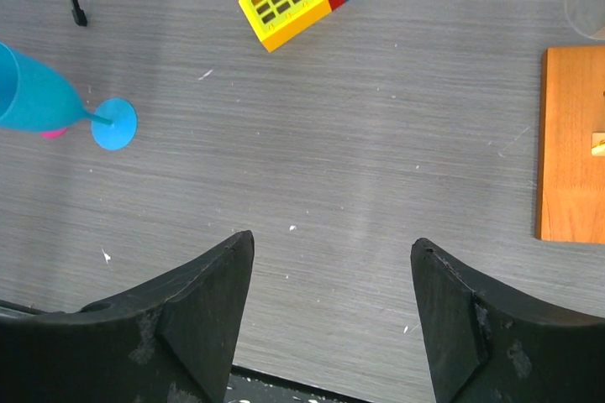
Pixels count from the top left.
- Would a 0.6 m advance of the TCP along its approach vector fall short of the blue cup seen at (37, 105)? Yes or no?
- No.
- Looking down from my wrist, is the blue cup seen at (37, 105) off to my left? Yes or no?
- Yes.
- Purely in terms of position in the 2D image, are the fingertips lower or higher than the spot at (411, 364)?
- Higher.
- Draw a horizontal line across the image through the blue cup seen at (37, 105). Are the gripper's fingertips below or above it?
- Below.
